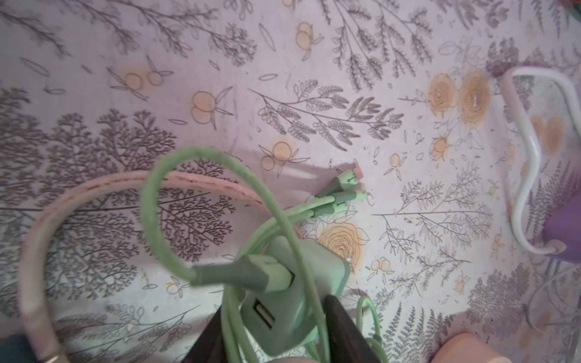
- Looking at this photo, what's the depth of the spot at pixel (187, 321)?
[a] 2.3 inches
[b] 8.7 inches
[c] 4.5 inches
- [c] 4.5 inches
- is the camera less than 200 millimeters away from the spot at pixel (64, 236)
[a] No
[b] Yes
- [b] Yes
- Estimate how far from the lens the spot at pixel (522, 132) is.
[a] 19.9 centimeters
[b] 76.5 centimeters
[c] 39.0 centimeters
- [a] 19.9 centimeters
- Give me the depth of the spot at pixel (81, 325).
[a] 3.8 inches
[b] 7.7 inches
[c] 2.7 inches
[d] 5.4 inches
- [a] 3.8 inches
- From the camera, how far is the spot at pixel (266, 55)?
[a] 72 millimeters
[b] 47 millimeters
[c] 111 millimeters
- [c] 111 millimeters
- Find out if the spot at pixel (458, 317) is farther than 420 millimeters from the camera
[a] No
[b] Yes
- [a] No
